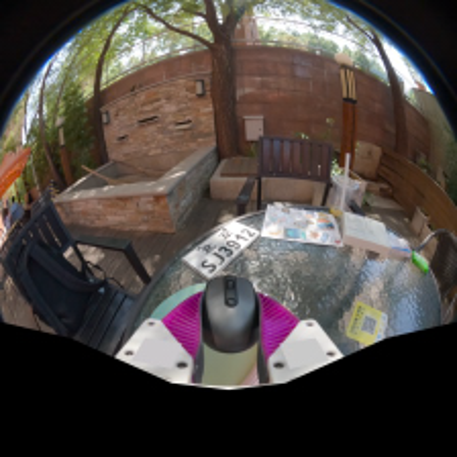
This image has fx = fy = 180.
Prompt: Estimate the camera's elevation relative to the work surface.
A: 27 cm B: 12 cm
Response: A

